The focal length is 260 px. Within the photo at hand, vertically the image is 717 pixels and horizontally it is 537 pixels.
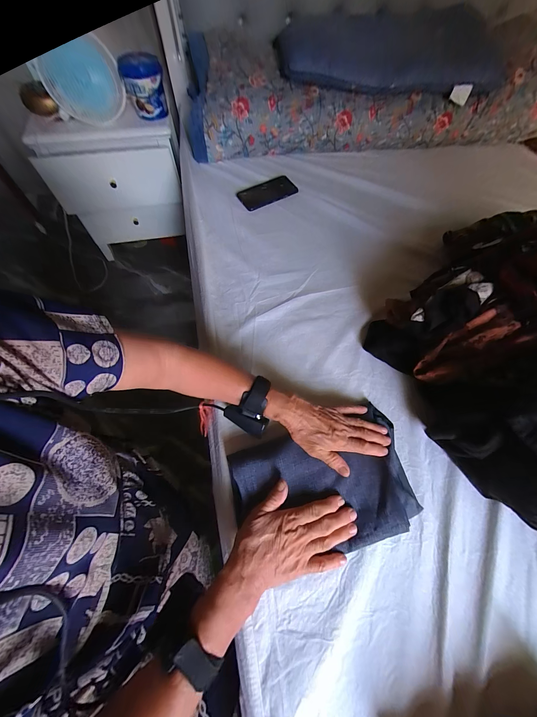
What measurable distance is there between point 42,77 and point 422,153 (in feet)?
3.85

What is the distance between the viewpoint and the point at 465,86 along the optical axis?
0.71 meters

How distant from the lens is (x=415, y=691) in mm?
303

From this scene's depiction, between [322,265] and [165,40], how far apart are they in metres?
1.19

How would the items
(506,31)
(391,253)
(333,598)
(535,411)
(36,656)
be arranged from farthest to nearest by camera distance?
(506,31) → (391,253) → (333,598) → (535,411) → (36,656)

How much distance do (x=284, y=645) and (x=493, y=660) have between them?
0.839 feet

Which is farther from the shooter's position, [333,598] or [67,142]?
[67,142]

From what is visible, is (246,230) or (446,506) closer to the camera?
(446,506)

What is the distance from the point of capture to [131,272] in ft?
3.88

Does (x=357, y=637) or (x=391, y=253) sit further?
(x=391, y=253)

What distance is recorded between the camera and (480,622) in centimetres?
33.3

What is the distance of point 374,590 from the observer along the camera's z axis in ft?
1.13

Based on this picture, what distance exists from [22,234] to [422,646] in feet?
6.61

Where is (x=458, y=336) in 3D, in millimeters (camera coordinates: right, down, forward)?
(297, -35, 406)

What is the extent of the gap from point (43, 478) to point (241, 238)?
0.59m

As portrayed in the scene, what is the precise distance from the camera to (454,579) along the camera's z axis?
352 mm

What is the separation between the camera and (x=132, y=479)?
0.40 metres

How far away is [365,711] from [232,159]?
3.570 feet

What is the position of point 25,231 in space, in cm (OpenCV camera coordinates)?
(-123.4, -64.4, 132.1)

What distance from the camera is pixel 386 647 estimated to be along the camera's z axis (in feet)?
1.06

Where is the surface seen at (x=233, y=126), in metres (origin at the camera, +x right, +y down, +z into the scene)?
(-0.092, -0.607, 0.683)

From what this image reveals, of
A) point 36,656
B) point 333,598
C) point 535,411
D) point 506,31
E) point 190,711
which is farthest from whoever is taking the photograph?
point 506,31

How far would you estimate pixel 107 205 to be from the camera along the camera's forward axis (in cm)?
93.8
